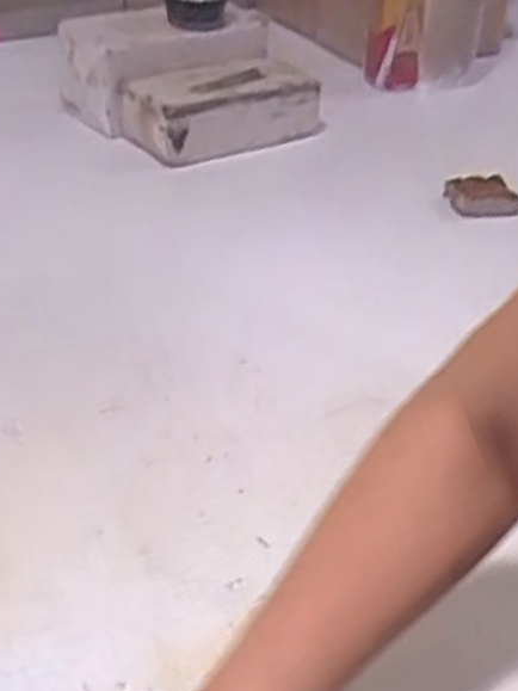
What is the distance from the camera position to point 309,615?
15.06 inches

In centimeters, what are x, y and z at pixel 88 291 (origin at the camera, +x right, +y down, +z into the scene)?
(-14.1, -4.0, 78.5)

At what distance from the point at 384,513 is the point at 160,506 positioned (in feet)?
0.746

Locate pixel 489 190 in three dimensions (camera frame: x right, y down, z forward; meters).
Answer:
(0.238, -0.153, 0.958)

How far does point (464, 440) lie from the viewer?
374 mm

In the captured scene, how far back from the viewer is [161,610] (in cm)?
49.9

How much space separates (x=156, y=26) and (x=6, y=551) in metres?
0.702

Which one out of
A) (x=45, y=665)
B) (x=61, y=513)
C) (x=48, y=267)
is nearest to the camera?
(x=45, y=665)

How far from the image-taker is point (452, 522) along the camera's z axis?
1.226ft

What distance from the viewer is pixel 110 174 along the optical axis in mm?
979

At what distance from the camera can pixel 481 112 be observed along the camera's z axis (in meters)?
1.306

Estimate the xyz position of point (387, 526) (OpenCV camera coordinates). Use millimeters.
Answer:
(55, 78, 379)

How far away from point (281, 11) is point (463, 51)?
0.978ft

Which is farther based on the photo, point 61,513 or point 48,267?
point 48,267

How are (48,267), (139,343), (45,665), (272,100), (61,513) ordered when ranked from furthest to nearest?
(272,100) → (48,267) → (139,343) → (61,513) → (45,665)

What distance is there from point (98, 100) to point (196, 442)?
20.93 inches

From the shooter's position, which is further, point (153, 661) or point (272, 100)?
point (272, 100)

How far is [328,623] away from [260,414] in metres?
0.298

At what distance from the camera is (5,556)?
530mm

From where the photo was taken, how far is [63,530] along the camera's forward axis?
0.549 metres

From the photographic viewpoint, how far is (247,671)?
0.385 meters

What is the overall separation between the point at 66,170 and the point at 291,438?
473mm
